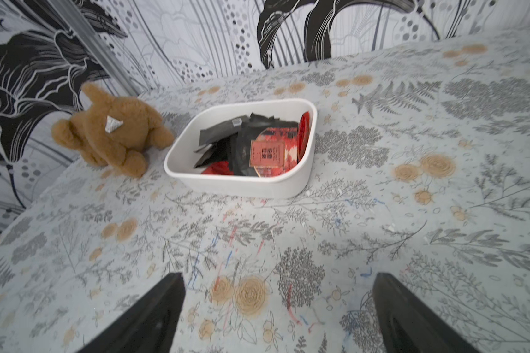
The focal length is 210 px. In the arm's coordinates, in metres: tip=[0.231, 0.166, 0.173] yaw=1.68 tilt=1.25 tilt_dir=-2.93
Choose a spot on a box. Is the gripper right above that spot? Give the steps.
Box: pixel (241, 186)
Going straight down, the gripper lands at: (326, 339)
Gap right in the picture ≈ -0.091 m
Gap up in the picture ≈ 0.157 m
Picture right, in the arm's axes = (cos(yaw), sin(yaw)) = (cos(1.68), sin(1.68)) = (-0.109, 0.994)
Picture up, in the arm's axes = (-sin(yaw), cos(yaw)) = (-0.994, -0.109)
Move = gap right · picture right + gap up · picture up = -0.091 · (-0.109, 0.994) + 0.157 · (-0.994, -0.109) = (-0.146, -0.108) m
Goal = tip + move = (0.231, 0.166) + (-0.146, -0.108) = (0.085, 0.058) m
Distance to move = √((-0.146)² + (-0.108)²) = 0.182 m
Lined up (within 0.02 m)? 0.182 ≥ 0.02, so no
